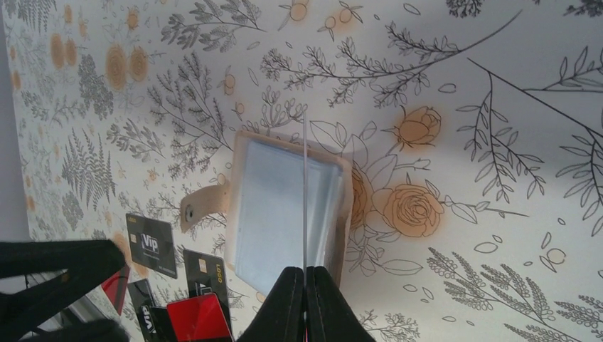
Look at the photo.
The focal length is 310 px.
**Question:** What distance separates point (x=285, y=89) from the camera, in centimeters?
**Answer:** 18.0 cm

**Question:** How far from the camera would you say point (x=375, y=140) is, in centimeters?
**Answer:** 15.3 cm

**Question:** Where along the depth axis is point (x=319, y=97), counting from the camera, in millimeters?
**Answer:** 168 mm

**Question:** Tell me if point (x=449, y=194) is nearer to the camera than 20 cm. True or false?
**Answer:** true

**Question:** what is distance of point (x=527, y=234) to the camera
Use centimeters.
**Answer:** 12.2 cm

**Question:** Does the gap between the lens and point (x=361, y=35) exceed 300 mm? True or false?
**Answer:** false

